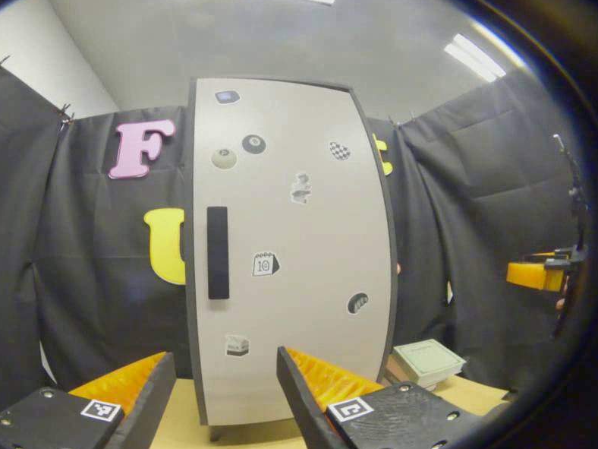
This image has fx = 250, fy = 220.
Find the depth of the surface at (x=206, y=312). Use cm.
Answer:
37.1
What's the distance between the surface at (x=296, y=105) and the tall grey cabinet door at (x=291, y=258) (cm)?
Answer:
39.6
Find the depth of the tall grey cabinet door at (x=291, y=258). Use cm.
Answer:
44.3
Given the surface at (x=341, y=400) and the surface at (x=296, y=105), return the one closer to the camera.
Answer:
surface at (x=341, y=400)
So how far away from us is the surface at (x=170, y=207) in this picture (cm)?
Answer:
92.7
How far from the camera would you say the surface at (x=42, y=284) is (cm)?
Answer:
58.7
